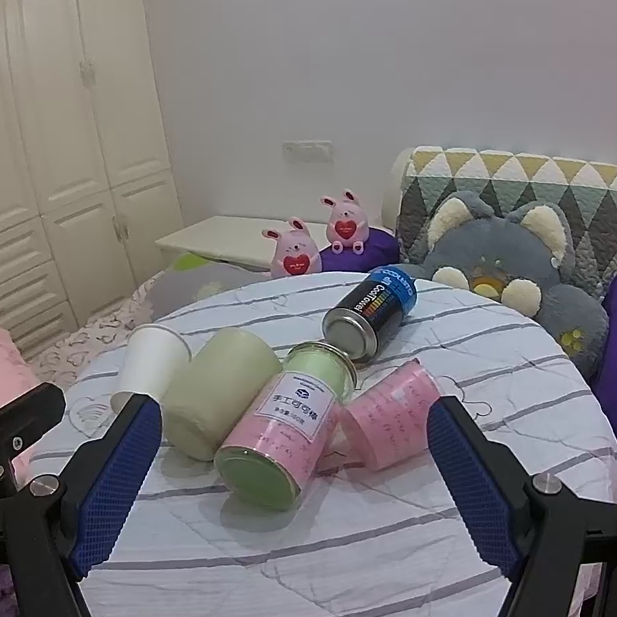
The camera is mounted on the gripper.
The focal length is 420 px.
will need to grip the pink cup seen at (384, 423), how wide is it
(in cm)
Approximately 7.4 centimeters.

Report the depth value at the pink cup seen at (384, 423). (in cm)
Approximately 27.6 centimeters.

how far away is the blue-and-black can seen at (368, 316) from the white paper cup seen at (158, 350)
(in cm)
Approximately 20.9 centimeters.

